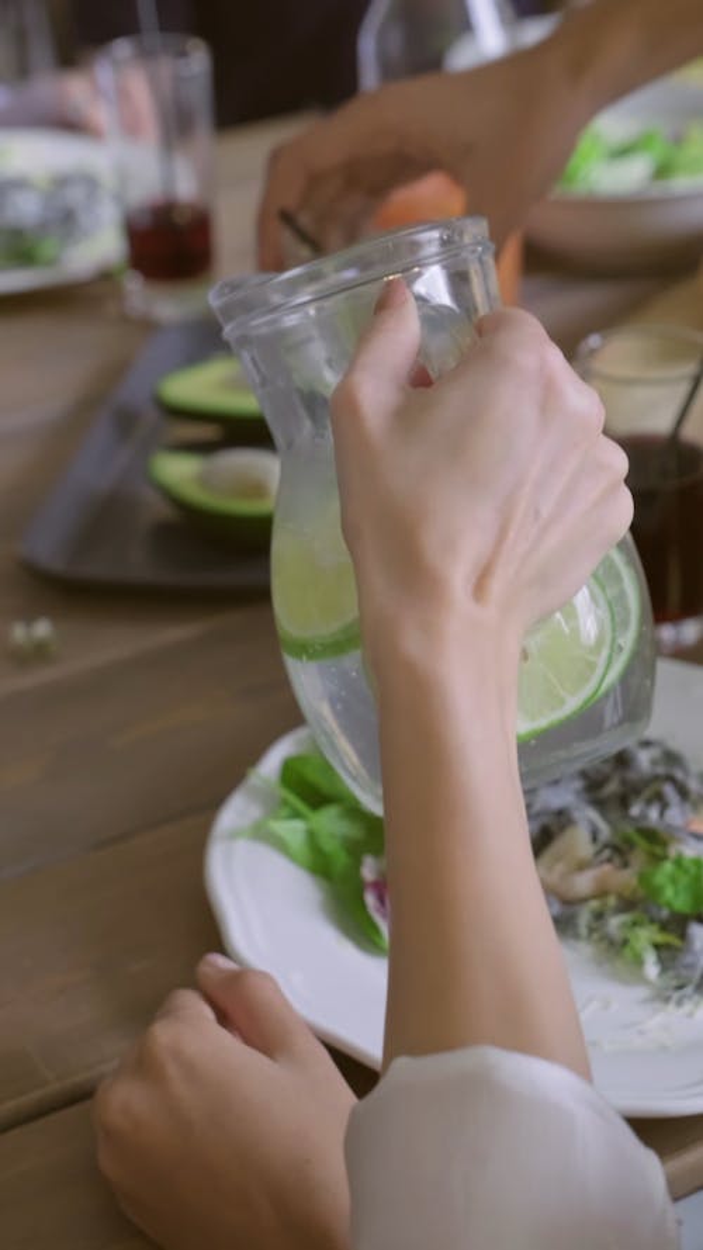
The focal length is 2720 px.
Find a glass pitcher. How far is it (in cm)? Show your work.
Pixel: (308, 535)
Edges: (295, 269), (540, 779)
Apparent span = sqrt((540 - 295)^2 + (779 - 269)^2) = 566 px
Actual span ≈ 19.4 cm
Distance from the camera = focal length * actual span / apparent span = 2720 * 19.4 / 566 = 93.2 cm
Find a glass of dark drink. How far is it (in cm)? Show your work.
Pixel: (163, 168)
Edges: (155, 33), (172, 319)
Apparent span = sqrt((172 - 155)^2 + (319 - 33)^2) = 287 px
Actual span ≈ 16.4 cm
Distance from the camera = focal length * actual span / apparent span = 2720 * 16.4 / 287 = 155.4 cm
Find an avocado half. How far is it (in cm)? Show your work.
Pixel: (221, 491)
Edges: (149, 460), (272, 512)
Apparent span = sqrt((272 - 149)^2 + (512 - 460)^2) = 134 px
Actual span ≈ 6.0 cm
Distance from the camera = focal length * actual span / apparent span = 2720 * 6.0 / 134 = 121.8 cm
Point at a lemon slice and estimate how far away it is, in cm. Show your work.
Pixel: (564, 662)
Edges: (523, 740), (601, 587)
Apparent span = sqrt((601 - 523)^2 + (740 - 587)^2) = 172 px
Actual span ≈ 5.8 cm
Distance from the camera = focal length * actual span / apparent span = 2720 * 5.8 / 172 = 91.7 cm
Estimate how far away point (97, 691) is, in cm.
116.4
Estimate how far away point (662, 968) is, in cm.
97.2
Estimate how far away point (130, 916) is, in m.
1.03
